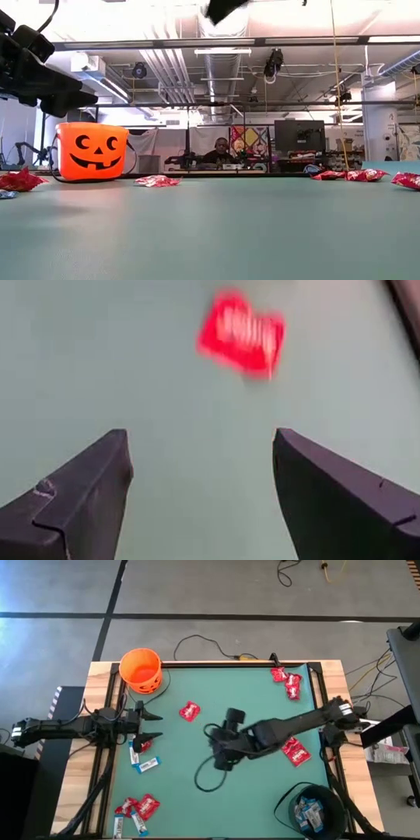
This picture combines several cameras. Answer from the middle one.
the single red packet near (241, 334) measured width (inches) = 3.3
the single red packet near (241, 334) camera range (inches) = 15.7
